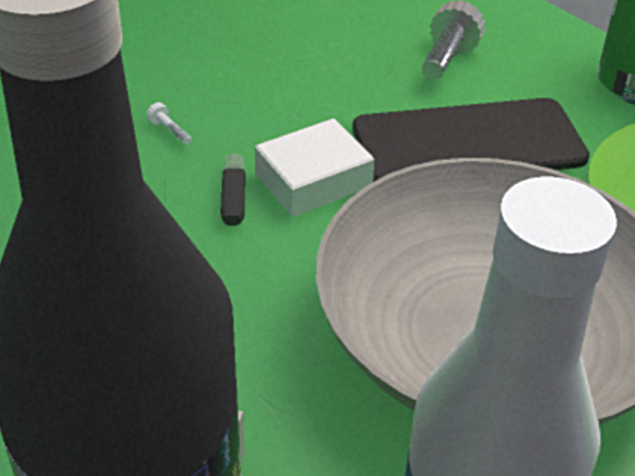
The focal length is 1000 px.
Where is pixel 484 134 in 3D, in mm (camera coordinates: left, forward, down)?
(-109, 657, -68)

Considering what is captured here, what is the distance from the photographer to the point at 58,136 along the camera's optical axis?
23.0 centimetres

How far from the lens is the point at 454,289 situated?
1.842 ft

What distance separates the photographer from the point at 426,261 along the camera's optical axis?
0.572m

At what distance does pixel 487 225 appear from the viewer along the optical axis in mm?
582

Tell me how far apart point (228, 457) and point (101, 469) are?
5.1 centimetres

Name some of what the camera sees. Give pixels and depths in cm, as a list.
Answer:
- bottle (512, 399): 29.9 cm
- plug (233, 190): 60.5 cm

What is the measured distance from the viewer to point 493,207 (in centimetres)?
58.2

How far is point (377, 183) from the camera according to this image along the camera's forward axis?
1.834 feet

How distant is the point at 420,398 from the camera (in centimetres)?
33.7

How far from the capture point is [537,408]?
299 mm

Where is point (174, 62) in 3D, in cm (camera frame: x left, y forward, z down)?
(10.5, 72.4, -12.9)
